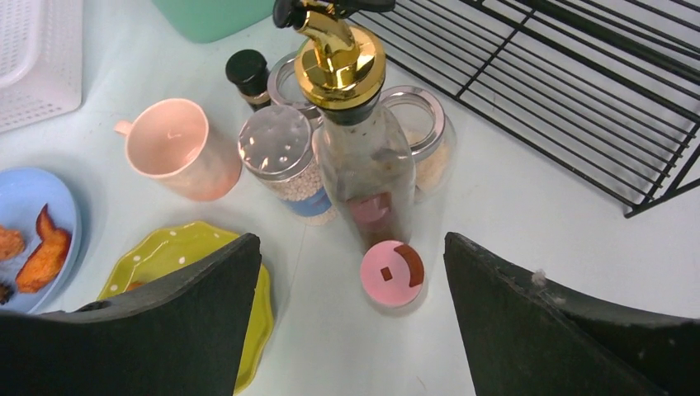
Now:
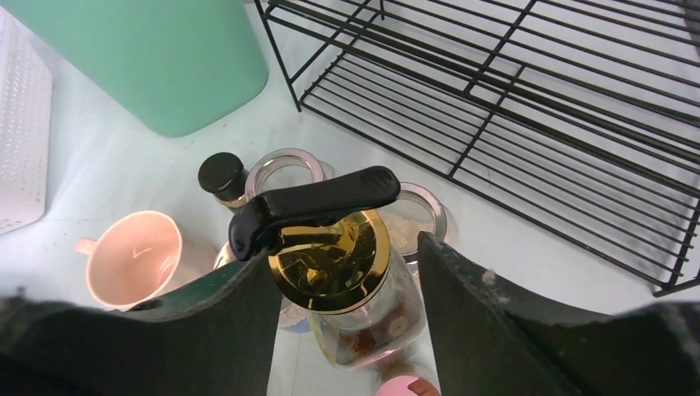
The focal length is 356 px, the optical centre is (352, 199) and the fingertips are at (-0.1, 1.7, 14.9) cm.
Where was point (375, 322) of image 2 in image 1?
[369, 152]
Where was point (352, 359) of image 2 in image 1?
[349, 198]
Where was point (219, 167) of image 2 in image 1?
[245, 62]
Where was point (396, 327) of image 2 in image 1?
[386, 168]
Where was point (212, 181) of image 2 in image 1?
[238, 72]
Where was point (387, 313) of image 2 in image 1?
[379, 148]
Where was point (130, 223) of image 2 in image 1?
[164, 108]
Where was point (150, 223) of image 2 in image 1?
[182, 110]
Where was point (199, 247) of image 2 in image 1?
[222, 138]
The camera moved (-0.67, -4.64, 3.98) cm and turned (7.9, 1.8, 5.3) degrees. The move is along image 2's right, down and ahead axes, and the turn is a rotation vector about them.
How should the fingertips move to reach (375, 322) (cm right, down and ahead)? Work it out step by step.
In image 1: (369, 152)
Lens distortion: small
Corrected for the turn = (369, 152) rotated by (-7.9, -1.8, -5.3) degrees = (356, 200)
Parallax in y = 200 - 322 = -122 px
Pixels from centre = 200 - 199 = 1 px
Depth = (focal length * move down - pixels from centre * move ahead) / parallax = (356 * (-4.64) - 1 * 3.98) / (-122) = (-1651.84 - 3.98) / (-122) = -1655.82 / (-122) = 13.6 cm
Right of the camera = (x - centre x) * depth / focal length = (375 - 352) * 13.6 / 356 = 0.9 cm
Down from the camera = (y - centre y) * depth / focal length = (322 - 199) * 13.6 / 356 = 4.7 cm
Offset = (right, down, depth) - fingertips = (0.9, 4.7, 13.6) - (-0.1, 1.7, 14.9) = (1.0, 3.0, -1.3) cm
Between the fingers? maybe
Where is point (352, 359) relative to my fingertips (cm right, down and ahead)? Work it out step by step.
In image 1: (349, 198)
Lens distortion: small
Corrected for the turn = (349, 198) rotated by (-7.9, -1.8, -5.3) degrees = (340, 248)
Parallax in y = 248 - 359 = -111 px
Pixels from centre = 248 - 199 = 49 px
Depth = (focal length * move down - pixels from centre * move ahead) / parallax = (356 * (-4.64) - 49 * 3.98) / (-111) = (-1651.84 - 195.02) / (-111) = -1846.86 / (-111) = 16.6 cm
Right of the camera = (x - centre x) * depth / focal length = (352 - 352) * 16.6 / 356 = 0.0 cm
Down from the camera = (y - centre y) * depth / focal length = (359 - 199) * 16.6 / 356 = 7.5 cm
Offset = (right, down, depth) - fingertips = (0.0, 7.5, 16.6) - (-0.1, 1.7, 14.9) = (0.1, 5.8, 1.7) cm
Between the fingers? no
